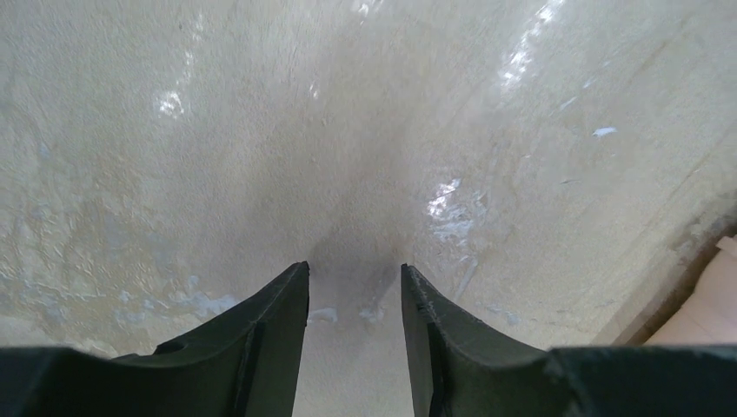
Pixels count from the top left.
In this image, the depth of the spot at pixel (493, 58) is roughly 130 mm.
The 3D distance between the spot at pixel (493, 58) and the spot at pixel (644, 149) comes to 73 mm.
The distance between the lens and the spot at pixel (644, 149) is 145 mm.
The spot at pixel (479, 233) lies at roughly 156 mm from the camera.
Checking the spot at pixel (67, 41) against the spot at pixel (691, 243), the farther from the camera turns out to be the spot at pixel (691, 243).
The estimated depth of the spot at pixel (246, 102) from the camera is 133 mm.
The spot at pixel (663, 107) is at a depth of 139 mm.
